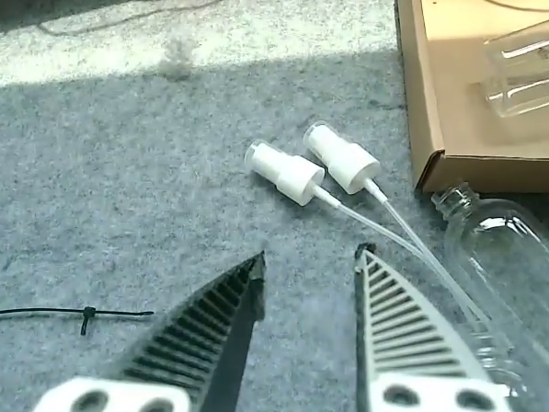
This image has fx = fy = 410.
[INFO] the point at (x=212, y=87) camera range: 27.0 centimetres
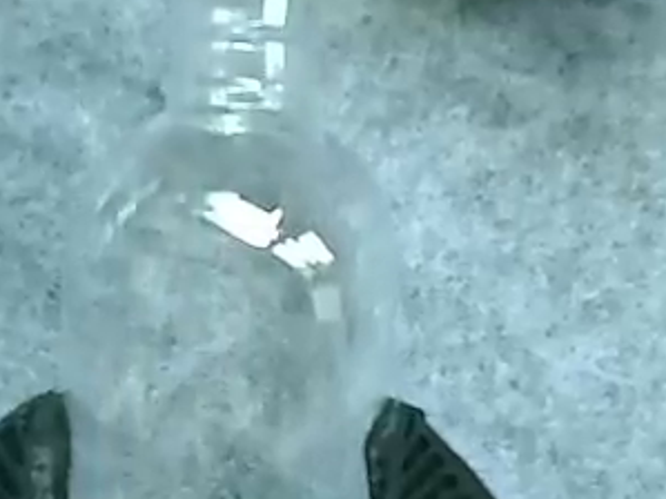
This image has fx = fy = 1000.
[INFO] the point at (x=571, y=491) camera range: 14.0 centimetres
